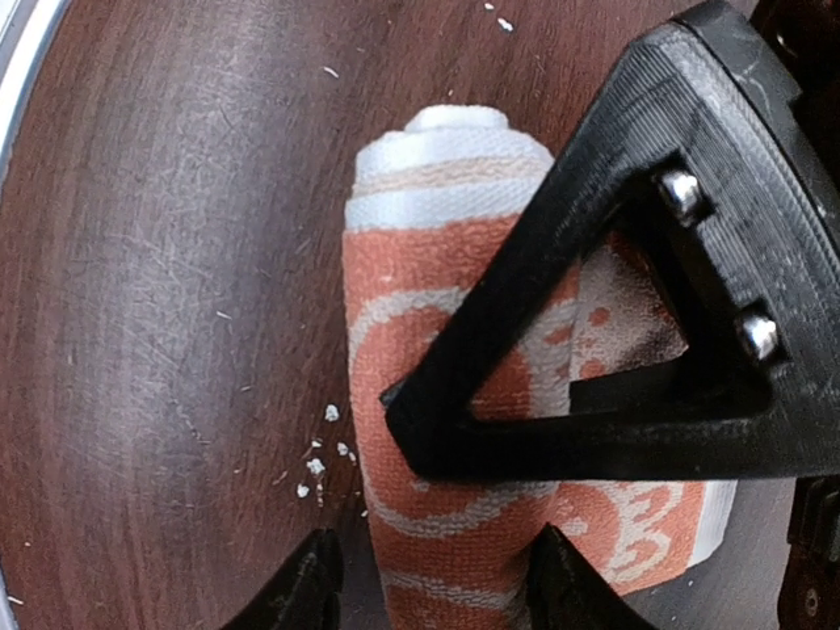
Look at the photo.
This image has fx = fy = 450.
**I'm trying to aim at the orange towel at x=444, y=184 — tell me the sideways and up/down shift. Round it.**
right: 0 in, then up: 3 in

